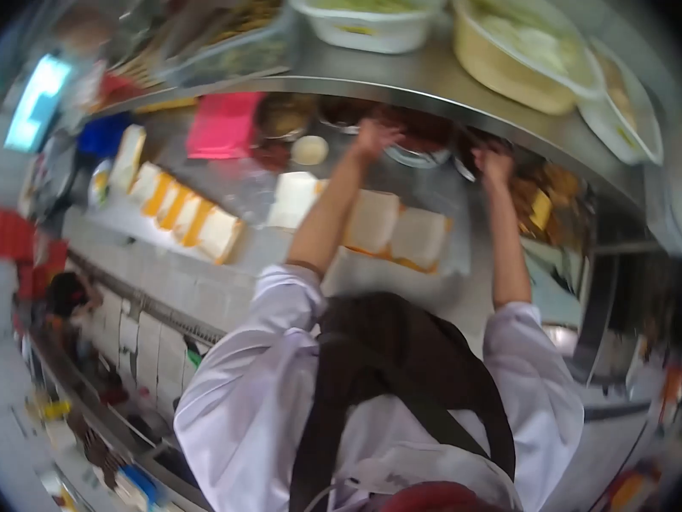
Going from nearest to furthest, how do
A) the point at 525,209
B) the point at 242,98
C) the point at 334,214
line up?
the point at 334,214 < the point at 525,209 < the point at 242,98

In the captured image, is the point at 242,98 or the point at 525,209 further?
the point at 242,98

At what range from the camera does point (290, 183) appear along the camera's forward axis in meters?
0.69

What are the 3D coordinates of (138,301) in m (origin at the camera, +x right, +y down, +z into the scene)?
(-1.742, 0.375, 1.739)

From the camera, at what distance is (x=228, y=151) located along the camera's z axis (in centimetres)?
68.3

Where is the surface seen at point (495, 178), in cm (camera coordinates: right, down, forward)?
(29.7, -15.2, 42.7)

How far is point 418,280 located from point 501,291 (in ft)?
2.92

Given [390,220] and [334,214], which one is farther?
[390,220]

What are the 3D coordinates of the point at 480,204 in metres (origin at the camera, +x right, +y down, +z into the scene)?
(0.400, -0.149, 0.666)

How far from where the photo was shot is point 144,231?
756 millimetres

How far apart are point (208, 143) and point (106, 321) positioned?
2.48 meters

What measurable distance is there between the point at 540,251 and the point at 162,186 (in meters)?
1.24

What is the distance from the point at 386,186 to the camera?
77.8 cm

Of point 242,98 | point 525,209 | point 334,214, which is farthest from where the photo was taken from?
point 242,98

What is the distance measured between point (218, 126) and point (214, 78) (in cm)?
46.5

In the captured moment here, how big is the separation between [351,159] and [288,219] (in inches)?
11.36

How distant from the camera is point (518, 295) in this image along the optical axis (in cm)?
40.3

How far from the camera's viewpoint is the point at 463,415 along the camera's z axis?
0.18m

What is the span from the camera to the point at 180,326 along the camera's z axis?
1672mm

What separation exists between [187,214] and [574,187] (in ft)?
4.14

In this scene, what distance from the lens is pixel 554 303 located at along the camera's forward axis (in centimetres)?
59.9

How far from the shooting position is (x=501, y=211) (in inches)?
16.60

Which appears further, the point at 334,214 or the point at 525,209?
the point at 525,209
